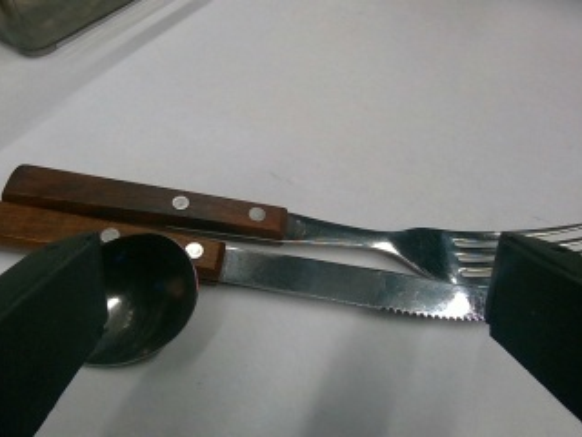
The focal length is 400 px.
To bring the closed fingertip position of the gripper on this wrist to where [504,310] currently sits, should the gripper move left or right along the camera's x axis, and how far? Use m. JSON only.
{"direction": "right", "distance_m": 0.038}

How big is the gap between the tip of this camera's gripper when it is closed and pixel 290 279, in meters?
0.022

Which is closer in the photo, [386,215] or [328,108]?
[386,215]

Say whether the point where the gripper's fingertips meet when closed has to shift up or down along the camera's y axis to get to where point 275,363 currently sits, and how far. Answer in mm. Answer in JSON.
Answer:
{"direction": "down", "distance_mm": 37}

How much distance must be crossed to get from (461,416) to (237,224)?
8.9 centimetres

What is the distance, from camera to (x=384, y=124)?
0.626 feet

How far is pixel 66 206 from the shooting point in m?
0.126

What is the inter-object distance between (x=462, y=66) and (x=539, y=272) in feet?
0.649

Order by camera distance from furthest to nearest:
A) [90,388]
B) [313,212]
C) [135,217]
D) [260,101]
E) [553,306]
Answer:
[260,101] → [313,212] → [135,217] → [90,388] → [553,306]

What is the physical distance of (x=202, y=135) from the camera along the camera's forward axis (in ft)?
0.549

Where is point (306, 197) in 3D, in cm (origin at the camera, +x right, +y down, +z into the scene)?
(0.6, -0.8, 15.7)

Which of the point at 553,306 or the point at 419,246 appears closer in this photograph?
the point at 553,306

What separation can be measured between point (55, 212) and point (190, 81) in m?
0.097

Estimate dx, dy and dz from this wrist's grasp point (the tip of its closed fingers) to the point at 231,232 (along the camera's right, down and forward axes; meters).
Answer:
(-0.021, -0.002, 0.022)

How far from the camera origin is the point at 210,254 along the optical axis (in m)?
0.124

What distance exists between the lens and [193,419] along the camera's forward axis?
10.5cm

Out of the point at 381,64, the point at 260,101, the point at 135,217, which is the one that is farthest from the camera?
the point at 381,64

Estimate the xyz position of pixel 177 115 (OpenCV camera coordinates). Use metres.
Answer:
(-0.051, -0.046, 0.172)

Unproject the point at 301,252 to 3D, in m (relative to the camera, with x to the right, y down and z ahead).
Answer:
(0.003, 0.012, 0.142)

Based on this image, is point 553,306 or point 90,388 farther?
point 90,388

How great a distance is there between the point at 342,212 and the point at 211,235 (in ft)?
0.170

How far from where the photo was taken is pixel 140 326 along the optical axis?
0.108 metres

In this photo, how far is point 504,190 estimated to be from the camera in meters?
0.178

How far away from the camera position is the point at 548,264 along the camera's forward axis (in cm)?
6.8

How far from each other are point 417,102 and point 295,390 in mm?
154

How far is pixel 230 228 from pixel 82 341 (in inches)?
2.66

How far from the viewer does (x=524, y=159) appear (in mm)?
193
